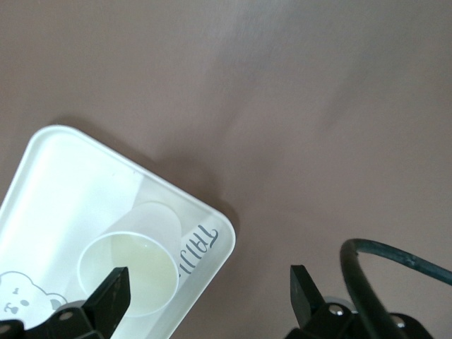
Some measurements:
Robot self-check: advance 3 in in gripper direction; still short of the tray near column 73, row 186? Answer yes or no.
Yes
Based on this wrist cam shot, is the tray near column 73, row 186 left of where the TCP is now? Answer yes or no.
Yes
